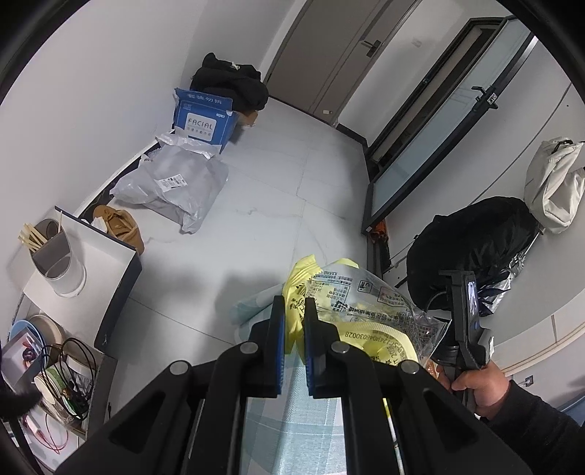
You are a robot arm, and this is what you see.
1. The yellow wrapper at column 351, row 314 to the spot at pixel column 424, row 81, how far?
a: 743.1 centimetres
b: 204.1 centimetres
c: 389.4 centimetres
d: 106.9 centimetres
b
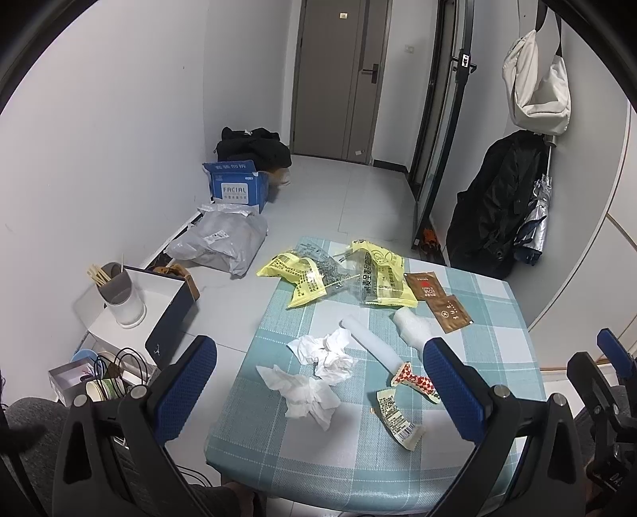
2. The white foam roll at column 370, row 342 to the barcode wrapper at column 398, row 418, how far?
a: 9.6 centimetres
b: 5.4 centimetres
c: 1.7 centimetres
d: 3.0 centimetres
a
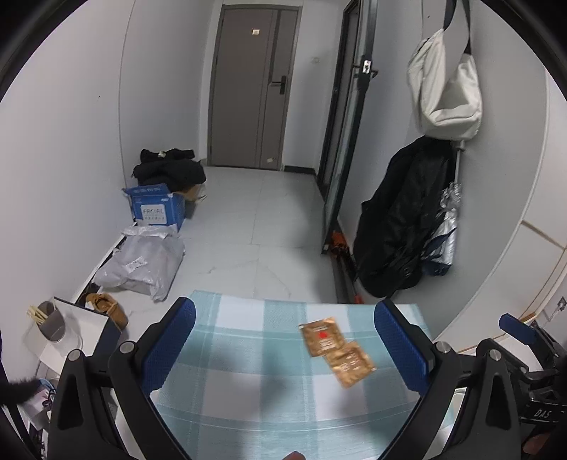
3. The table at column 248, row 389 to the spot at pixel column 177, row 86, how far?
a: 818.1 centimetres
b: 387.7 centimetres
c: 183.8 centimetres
c
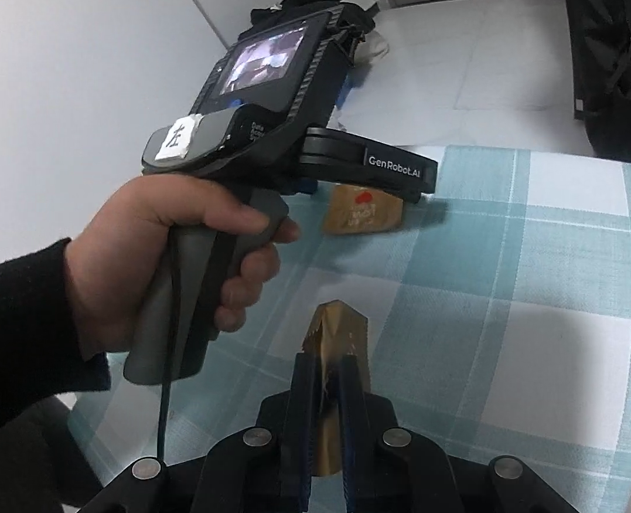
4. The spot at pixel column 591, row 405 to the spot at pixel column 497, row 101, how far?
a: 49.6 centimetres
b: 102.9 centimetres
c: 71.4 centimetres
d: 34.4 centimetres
b
